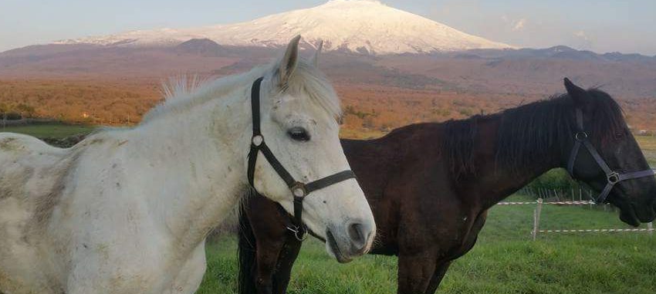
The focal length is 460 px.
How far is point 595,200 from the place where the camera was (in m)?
3.65

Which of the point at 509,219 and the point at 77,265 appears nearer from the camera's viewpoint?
the point at 77,265

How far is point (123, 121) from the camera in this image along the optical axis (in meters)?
20.4

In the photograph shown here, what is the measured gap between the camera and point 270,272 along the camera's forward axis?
13.4ft

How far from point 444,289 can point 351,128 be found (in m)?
36.5

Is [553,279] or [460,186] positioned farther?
[553,279]

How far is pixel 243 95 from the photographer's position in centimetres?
194

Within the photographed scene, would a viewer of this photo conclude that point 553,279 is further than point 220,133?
Yes

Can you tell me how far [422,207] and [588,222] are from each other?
16569mm

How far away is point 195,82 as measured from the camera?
7.37 feet

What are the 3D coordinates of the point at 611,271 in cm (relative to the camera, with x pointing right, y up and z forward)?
(357, -157, 588)

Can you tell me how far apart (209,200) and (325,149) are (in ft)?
1.82

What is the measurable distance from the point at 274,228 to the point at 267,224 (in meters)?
0.08

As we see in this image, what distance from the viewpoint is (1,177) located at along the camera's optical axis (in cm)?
212

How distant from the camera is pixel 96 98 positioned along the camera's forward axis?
33.4m

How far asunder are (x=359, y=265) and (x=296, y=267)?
786mm

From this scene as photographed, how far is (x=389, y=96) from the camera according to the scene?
74317mm

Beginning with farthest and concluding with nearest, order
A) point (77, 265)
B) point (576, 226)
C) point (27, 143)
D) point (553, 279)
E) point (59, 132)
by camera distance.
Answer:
point (576, 226) → point (59, 132) → point (553, 279) → point (27, 143) → point (77, 265)

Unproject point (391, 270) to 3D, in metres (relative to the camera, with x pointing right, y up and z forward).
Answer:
(0.81, -1.58, 5.88)

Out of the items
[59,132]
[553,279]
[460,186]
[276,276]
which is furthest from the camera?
[59,132]

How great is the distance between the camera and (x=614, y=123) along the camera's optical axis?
331 centimetres

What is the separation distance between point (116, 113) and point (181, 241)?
930 inches

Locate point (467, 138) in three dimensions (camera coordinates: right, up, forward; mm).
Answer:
(1084, 66, 3600)
